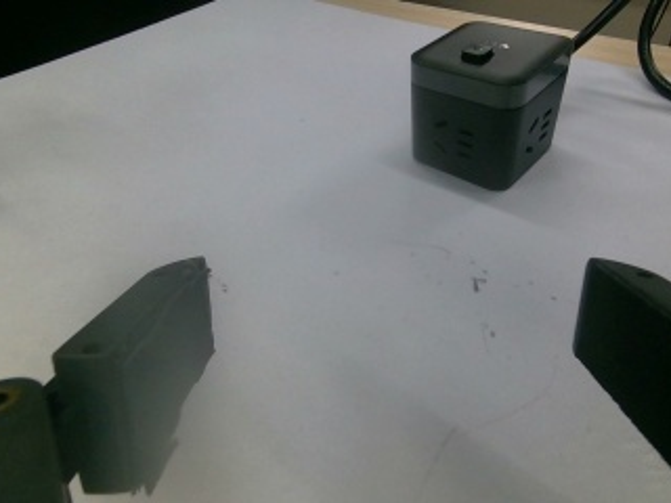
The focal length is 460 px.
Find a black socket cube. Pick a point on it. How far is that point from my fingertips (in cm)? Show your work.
Where the fingertips would meet: pixel (387, 277), depth ~ 11.2 cm
Black socket cube: pixel (489, 72), depth ~ 19.4 cm
Ahead = object depth - fingertip depth = 19.4 - 11.2 = 8.2 cm
Right of the fingertips ~ 5.0 cm
Down from the fingertips ~ -8.3 cm
Straight-line distance = sqrt(ahead**2 + right**2 + down**2) = sqrt(8.2**2 + 5.0**2 + (-8.3)**2) = 12.7 cm
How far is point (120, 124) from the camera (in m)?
0.323
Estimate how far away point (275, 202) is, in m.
0.239
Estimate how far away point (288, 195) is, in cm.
24.2
